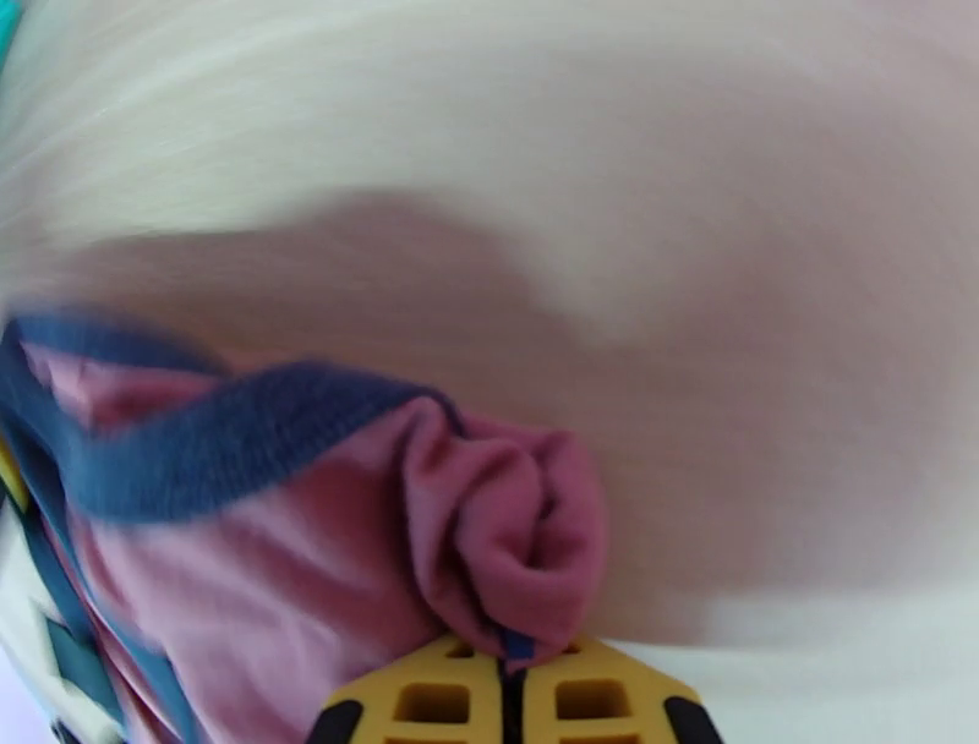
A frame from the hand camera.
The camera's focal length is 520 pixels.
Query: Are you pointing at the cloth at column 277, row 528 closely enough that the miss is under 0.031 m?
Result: No.
